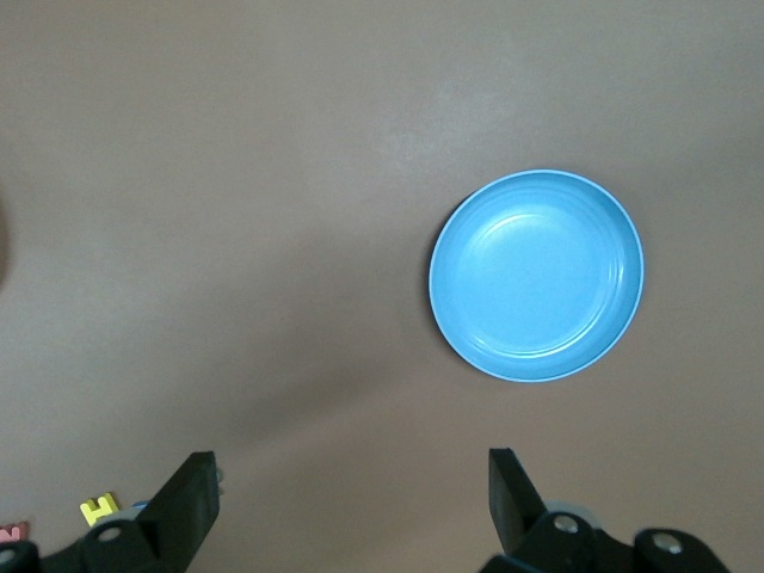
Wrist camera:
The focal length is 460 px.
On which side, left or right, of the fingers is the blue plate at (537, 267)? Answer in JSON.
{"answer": "right"}
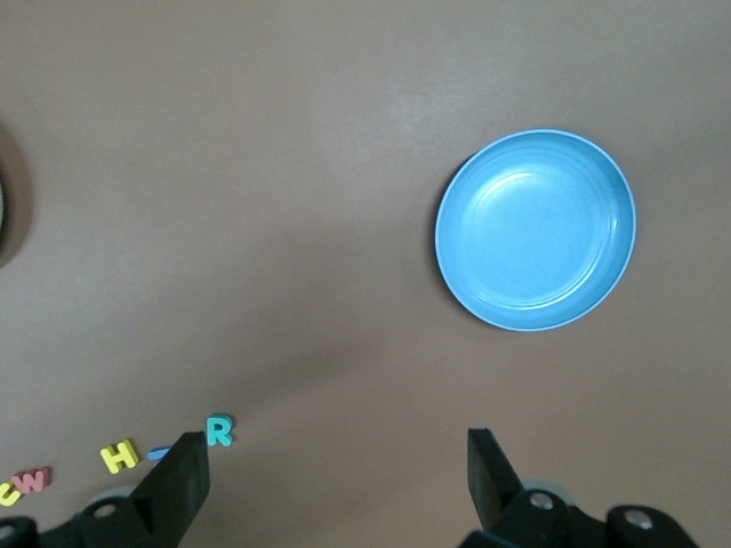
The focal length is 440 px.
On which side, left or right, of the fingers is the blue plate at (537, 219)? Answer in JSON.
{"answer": "right"}
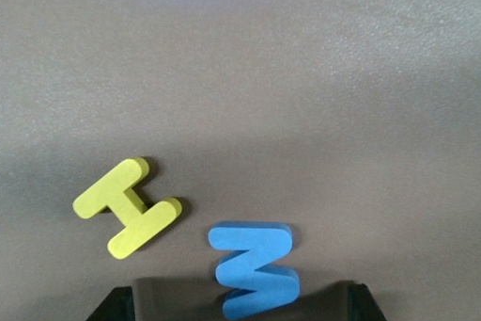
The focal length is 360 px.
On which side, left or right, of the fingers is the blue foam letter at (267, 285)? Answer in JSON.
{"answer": "right"}
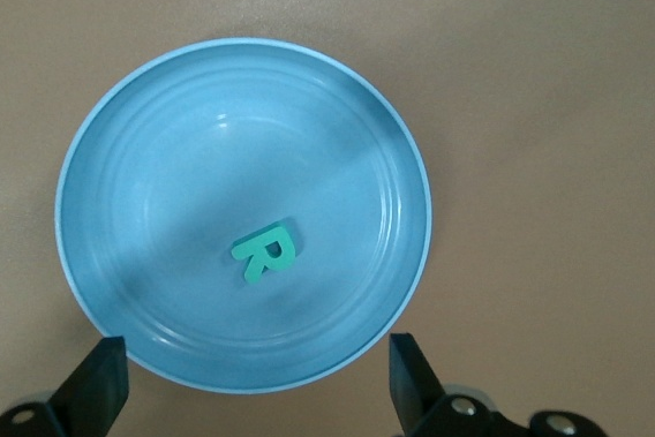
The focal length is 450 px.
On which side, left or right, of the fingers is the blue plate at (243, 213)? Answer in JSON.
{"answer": "left"}
